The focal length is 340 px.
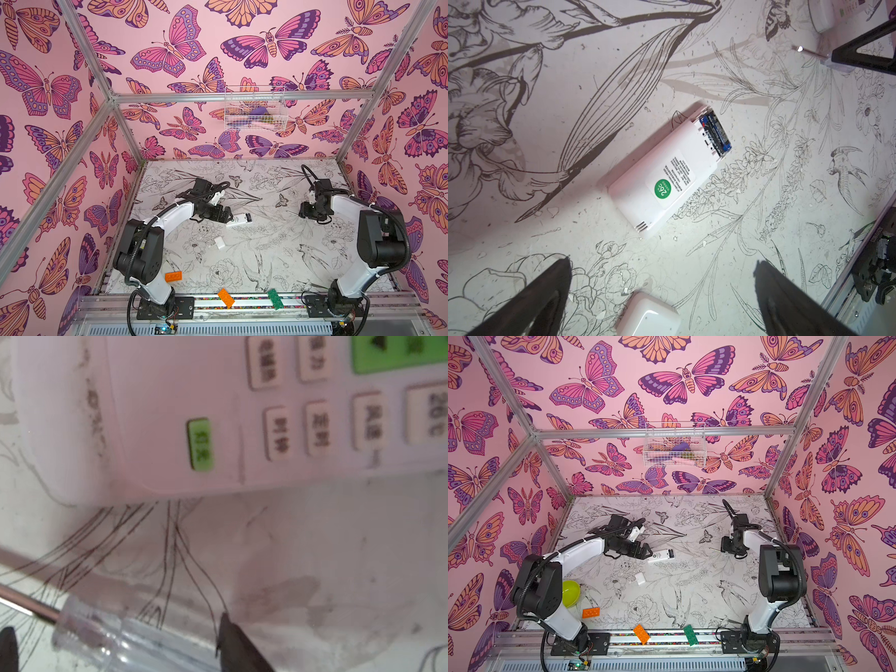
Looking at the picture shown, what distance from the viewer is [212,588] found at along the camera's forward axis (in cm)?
11.2

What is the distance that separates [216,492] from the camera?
0.086m

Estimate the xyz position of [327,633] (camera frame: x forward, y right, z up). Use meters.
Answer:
(0.121, 0.028, -0.035)

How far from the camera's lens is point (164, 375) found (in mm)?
75

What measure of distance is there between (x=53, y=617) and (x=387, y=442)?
104 mm

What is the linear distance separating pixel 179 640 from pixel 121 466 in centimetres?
6.2

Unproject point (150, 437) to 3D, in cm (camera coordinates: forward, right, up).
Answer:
(7.8, -1.7, 1.4)

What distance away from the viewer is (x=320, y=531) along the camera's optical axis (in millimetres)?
111

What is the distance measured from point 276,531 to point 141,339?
2.52 inches

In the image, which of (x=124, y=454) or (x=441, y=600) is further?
(x=441, y=600)

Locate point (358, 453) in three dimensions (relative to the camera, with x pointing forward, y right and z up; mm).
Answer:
(87, 28, 11)

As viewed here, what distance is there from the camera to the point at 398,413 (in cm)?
8.5

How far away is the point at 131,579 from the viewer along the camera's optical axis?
0.355 ft

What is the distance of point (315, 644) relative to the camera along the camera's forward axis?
12.2 cm

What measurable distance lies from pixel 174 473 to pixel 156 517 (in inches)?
0.99

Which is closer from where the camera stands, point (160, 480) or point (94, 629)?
point (160, 480)

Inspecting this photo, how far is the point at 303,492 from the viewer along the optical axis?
0.107 metres

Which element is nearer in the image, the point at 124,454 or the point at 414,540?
the point at 124,454

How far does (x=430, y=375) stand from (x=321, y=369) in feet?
0.070

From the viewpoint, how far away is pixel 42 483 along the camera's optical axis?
0.095m

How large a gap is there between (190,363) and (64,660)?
0.101 meters
